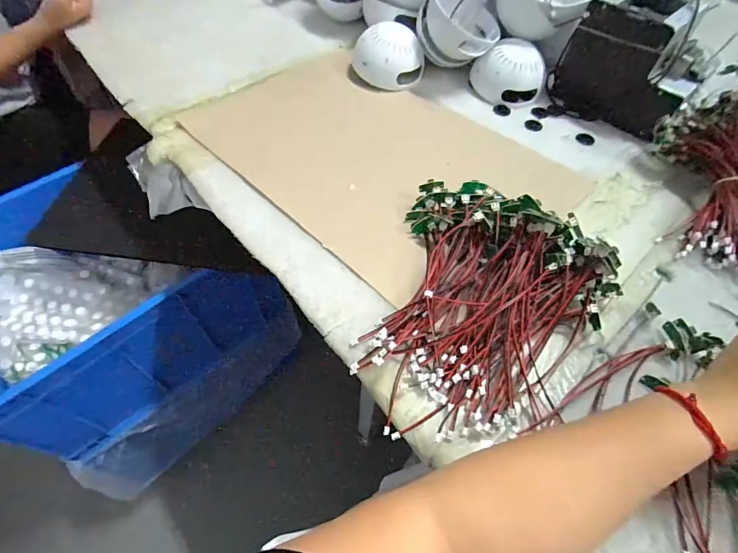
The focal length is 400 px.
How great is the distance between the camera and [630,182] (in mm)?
522

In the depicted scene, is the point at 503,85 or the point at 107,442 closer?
the point at 503,85

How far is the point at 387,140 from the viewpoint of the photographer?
603 mm

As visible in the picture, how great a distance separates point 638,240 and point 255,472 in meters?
0.986

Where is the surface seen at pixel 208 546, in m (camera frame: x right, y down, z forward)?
(-0.406, 0.686, 1.006)

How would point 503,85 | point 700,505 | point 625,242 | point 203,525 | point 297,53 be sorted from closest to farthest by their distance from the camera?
point 700,505
point 625,242
point 503,85
point 297,53
point 203,525

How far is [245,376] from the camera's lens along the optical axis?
3.299 ft

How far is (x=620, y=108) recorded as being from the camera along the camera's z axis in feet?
1.836

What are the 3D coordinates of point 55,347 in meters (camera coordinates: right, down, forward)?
(-0.574, 0.130, 0.727)

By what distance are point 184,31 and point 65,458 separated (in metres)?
0.803

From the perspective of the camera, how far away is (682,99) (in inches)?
20.06

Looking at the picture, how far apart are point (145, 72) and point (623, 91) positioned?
2.297 feet

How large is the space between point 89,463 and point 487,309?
869 millimetres

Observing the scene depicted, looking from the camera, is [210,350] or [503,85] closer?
[503,85]

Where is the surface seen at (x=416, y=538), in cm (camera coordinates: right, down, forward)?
(3.0, 16.4, 24.8)

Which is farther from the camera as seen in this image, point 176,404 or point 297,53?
point 176,404

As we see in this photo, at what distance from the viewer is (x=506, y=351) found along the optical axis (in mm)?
357

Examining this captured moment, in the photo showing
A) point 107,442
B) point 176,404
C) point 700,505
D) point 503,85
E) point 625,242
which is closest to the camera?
point 700,505

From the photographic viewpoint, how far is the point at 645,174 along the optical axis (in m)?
0.526

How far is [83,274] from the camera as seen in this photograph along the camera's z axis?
0.838 metres

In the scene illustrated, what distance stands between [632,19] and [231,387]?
1.031 meters

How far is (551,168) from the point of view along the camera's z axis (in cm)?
55.0

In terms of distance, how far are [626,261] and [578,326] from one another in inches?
5.05
